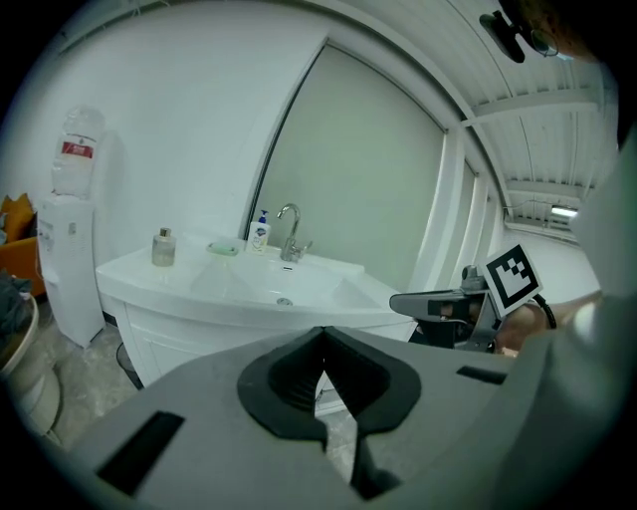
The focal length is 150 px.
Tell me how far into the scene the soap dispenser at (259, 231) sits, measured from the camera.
631 millimeters.
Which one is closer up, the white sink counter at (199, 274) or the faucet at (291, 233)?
The white sink counter.
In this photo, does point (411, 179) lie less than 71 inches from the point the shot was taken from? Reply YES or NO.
YES.
